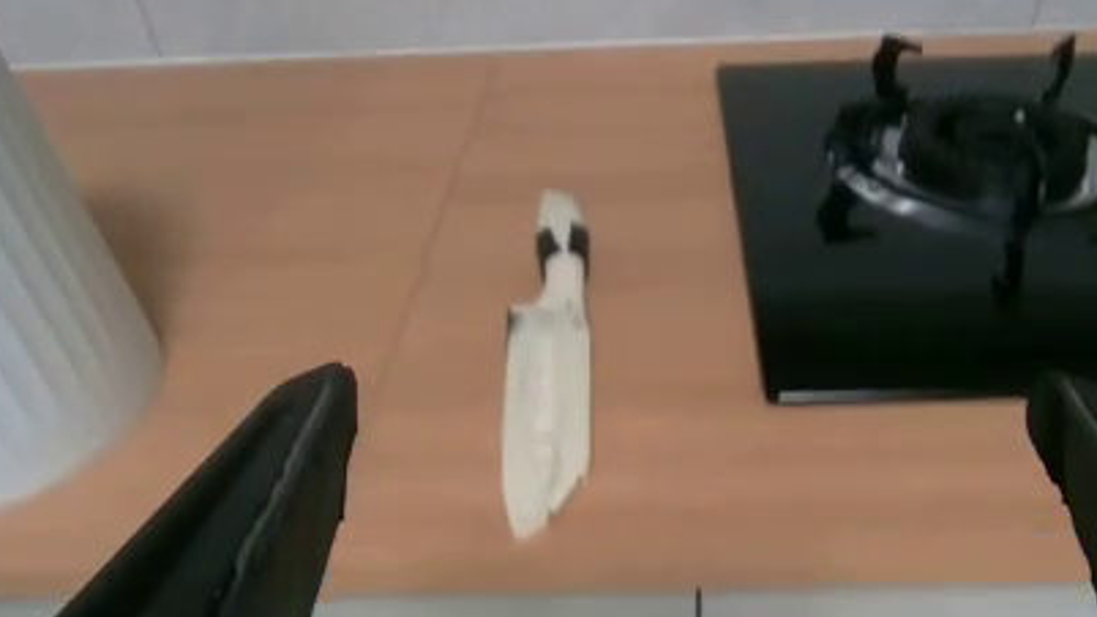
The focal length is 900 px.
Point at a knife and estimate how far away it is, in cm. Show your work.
Location: (544, 323)
Endpoints: (508, 364), (587, 367)
Size in pixels = √((587 − 508)² + (367 − 364)²) = 79 px
Real size ≈ 4.1 cm
Depth = focal length × real size ÷ size in pixels = 900 × 4.1 ÷ 79 = 46.7 cm
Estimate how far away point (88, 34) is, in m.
0.831
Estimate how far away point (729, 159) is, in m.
0.619
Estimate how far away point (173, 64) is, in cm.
79.2
